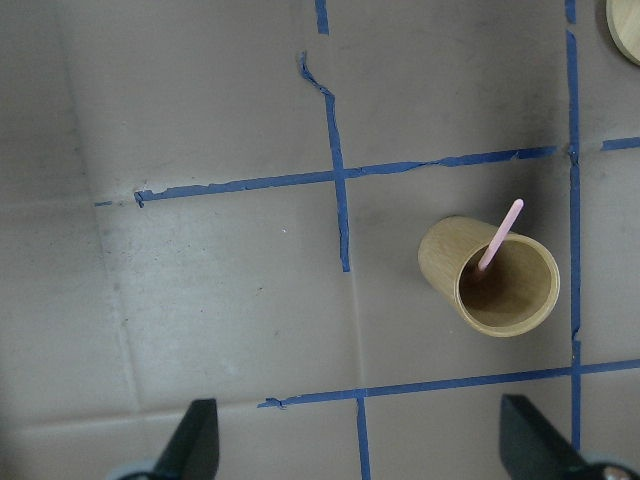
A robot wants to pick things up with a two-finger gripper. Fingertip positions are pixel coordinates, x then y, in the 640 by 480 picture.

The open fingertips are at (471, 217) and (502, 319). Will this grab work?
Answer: No

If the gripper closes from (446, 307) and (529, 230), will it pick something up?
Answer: Yes

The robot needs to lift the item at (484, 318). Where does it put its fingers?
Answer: [[452, 315], [520, 227]]

